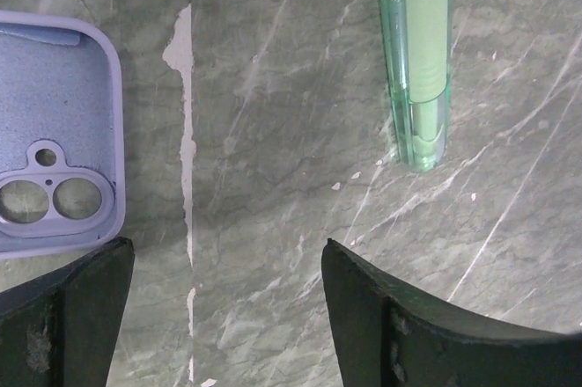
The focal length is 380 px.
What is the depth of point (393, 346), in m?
0.079
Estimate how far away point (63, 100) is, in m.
0.123
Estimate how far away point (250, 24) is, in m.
0.135
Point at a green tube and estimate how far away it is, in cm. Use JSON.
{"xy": [415, 6], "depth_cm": 14.0}
